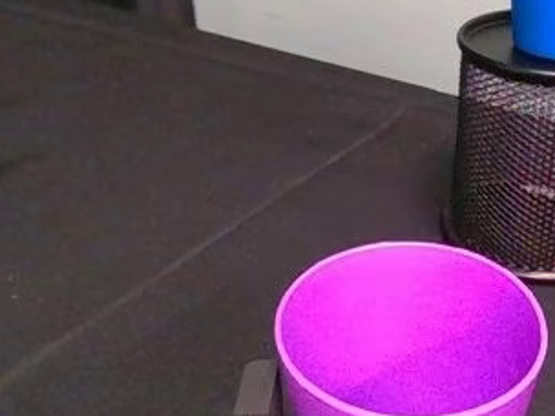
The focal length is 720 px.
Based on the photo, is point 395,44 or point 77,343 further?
point 395,44

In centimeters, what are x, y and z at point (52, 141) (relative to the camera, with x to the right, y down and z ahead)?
(-13.6, -4.2, 45.9)

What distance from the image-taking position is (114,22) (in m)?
0.66

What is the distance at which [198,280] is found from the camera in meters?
0.33

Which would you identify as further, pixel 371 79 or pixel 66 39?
pixel 66 39

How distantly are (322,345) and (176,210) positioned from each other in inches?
7.77

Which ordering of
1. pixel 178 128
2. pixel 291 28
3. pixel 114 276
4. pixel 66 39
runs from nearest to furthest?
pixel 114 276 < pixel 178 128 < pixel 66 39 < pixel 291 28

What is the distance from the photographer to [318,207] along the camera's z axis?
37.3cm

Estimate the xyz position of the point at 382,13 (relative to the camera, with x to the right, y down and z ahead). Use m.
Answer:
(0.126, -0.234, 0.841)

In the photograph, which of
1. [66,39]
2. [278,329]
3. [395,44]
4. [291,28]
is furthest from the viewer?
[291,28]

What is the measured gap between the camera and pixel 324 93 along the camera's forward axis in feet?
1.64

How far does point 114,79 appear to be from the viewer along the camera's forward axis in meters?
0.54

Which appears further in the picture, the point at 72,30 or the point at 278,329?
the point at 72,30

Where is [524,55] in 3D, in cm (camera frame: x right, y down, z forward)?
(10.0, -6.2, 27.8)

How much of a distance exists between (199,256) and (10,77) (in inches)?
11.63

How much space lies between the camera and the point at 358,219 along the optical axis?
1.182ft

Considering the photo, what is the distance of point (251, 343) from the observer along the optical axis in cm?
28.9

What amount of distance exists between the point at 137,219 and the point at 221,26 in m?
0.73

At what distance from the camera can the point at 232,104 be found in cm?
49.2

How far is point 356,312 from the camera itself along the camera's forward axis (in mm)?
199

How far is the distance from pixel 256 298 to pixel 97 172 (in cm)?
15.2

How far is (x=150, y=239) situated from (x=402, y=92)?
0.23 meters

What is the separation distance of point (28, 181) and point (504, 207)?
0.855 feet
